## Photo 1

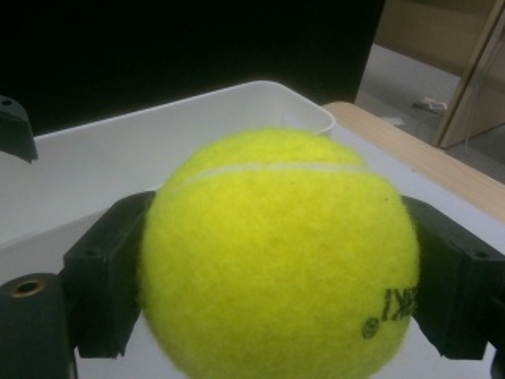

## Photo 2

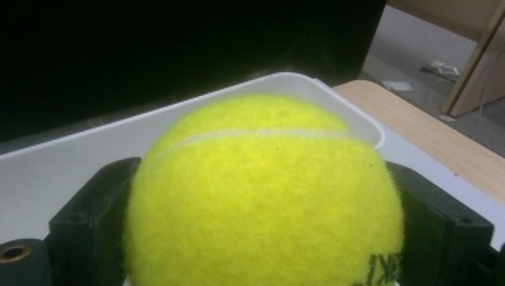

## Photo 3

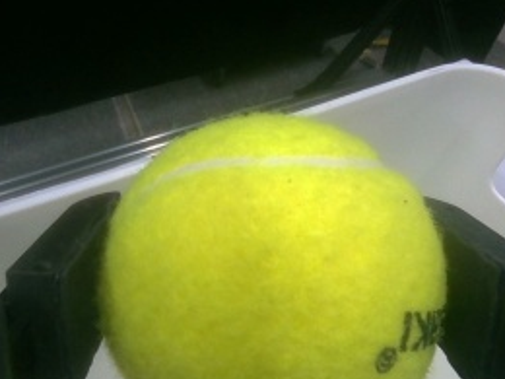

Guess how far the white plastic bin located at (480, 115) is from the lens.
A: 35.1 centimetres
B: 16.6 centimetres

B

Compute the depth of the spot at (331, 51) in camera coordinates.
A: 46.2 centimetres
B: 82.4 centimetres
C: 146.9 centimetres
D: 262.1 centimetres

C

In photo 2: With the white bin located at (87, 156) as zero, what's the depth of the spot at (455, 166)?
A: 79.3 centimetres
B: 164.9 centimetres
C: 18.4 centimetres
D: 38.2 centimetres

C

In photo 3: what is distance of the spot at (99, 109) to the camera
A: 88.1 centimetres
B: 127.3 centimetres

B

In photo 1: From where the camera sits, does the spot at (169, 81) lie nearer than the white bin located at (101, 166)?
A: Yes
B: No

B

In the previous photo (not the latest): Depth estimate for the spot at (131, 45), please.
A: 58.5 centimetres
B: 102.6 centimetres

B

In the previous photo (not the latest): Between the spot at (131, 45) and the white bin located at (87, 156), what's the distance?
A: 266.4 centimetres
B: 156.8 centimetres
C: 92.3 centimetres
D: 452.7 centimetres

C

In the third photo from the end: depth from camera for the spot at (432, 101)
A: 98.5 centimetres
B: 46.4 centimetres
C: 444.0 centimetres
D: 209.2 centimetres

D

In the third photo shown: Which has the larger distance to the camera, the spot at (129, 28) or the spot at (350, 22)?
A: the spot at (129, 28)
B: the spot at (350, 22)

B

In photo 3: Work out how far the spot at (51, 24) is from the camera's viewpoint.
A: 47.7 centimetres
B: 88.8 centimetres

B

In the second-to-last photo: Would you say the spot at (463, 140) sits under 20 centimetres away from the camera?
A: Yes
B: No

B

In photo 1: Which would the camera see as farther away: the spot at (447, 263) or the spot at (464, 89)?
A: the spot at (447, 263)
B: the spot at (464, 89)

B

